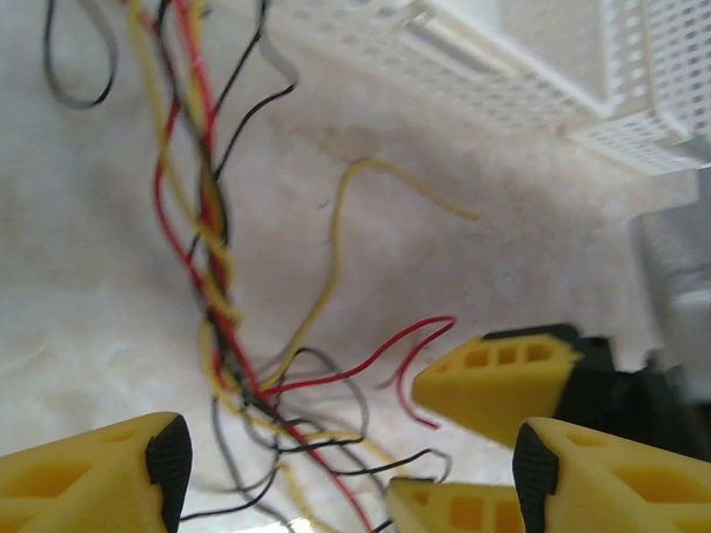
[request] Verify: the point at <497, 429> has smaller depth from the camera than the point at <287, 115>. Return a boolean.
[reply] true
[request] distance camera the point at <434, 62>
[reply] about 25.8 cm
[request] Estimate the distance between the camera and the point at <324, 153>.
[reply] about 25.8 cm
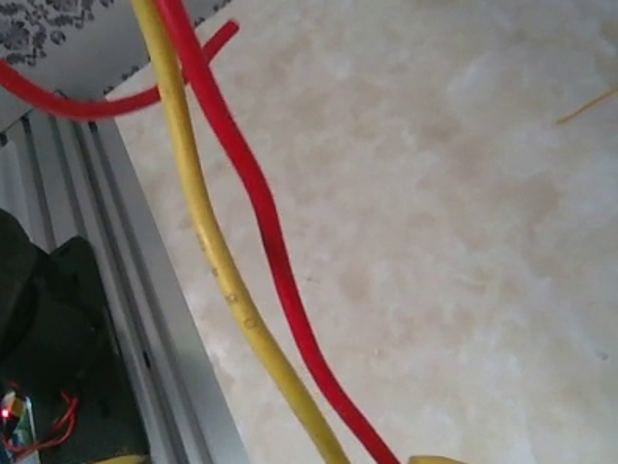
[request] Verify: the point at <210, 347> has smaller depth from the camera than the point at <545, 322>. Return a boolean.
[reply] false
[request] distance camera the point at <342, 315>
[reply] about 34.8 cm
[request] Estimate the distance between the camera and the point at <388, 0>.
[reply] about 47.3 cm
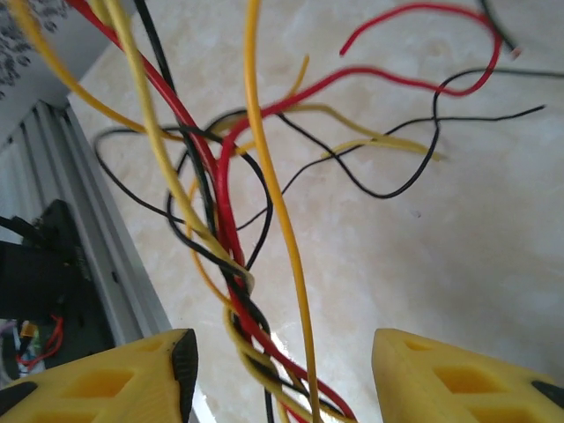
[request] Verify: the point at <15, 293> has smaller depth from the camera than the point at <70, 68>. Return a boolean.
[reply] true
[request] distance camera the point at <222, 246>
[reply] about 9.6 cm
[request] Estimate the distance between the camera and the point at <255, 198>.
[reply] about 25.2 cm
